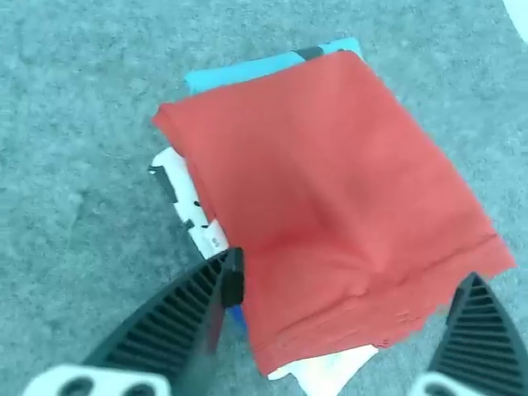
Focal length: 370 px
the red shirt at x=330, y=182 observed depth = 0.209 meters
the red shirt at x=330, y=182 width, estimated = 0.134 meters
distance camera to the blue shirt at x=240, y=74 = 0.267 meters
